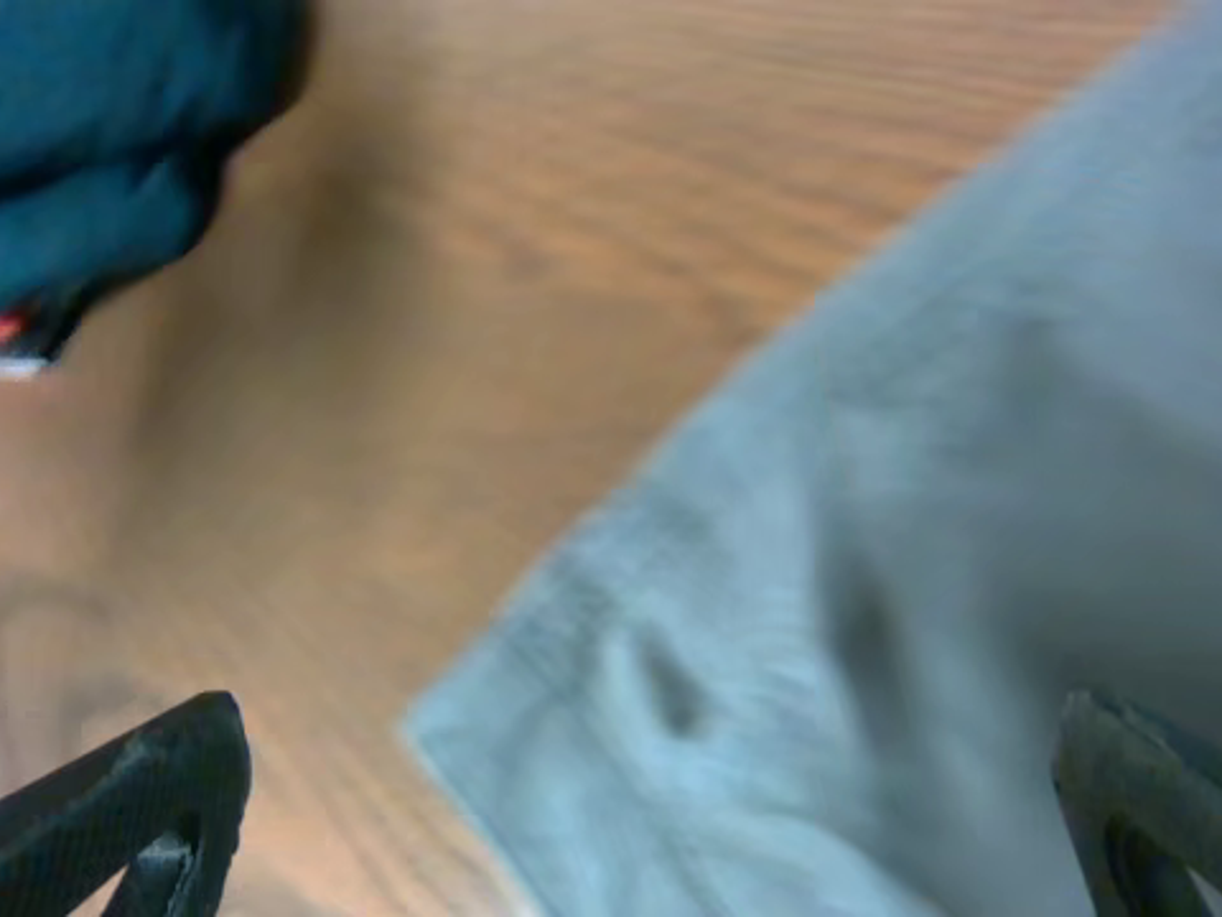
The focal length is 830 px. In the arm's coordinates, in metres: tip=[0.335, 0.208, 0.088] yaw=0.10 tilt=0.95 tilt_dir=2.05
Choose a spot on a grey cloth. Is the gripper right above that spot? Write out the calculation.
Grey cloth: pixel (1078, 467)
Going straight down, the gripper lands at: (857, 791)
Gap right in the picture ≈ 0.053 m
Gap up in the picture ≈ 0.062 m
Picture right, in the arm's axes = (cos(yaw), sin(yaw)) = (cos(0.10), sin(0.10)) = (0.995, 0.100)
Picture up, in the arm's axes = (-sin(yaw), cos(yaw)) = (-0.100, 0.995)
Move = gap right · picture right + gap up · picture up = 0.053 · (0.995, 0.100) + 0.062 · (-0.100, 0.995) = (0.047, 0.067) m
Target = tip + move = (0.335, 0.208) + (0.047, 0.067) = (0.382, 0.275) m
Length of the move = √(0.047² + 0.067²) = 0.082 m
Lined up (within 0.02 m)? 0.082 ≥ 0.02, so no
